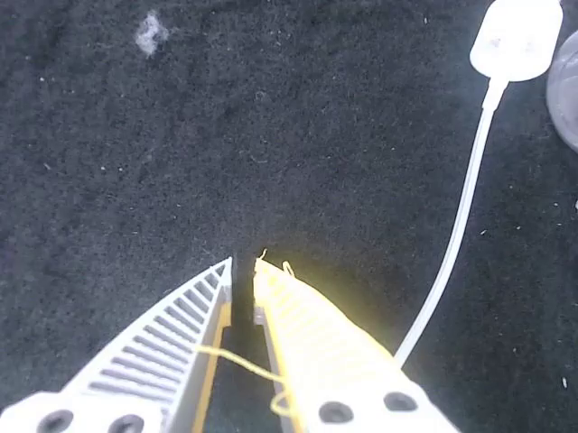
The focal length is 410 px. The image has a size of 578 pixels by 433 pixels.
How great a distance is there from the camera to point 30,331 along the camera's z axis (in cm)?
15.1

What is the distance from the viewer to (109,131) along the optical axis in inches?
6.09

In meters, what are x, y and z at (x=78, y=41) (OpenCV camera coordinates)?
(-0.076, -0.064, 0.154)

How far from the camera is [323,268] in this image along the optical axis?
0.485 ft

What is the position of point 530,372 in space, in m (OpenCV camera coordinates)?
(0.089, 0.057, 0.146)

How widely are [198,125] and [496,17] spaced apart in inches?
4.40

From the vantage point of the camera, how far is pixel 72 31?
154mm

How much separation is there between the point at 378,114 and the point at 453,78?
0.100ft

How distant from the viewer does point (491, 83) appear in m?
0.148

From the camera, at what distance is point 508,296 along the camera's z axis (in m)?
0.147

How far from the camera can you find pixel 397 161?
15.0 cm

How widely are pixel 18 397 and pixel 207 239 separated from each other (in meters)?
0.089

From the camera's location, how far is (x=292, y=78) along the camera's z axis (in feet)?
0.498

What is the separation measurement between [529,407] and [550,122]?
10.3cm

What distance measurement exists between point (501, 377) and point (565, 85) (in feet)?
0.348

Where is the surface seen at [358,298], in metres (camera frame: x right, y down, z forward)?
(0.028, 0.031, 0.147)

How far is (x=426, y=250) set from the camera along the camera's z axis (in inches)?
5.83

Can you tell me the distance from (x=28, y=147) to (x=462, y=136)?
161mm
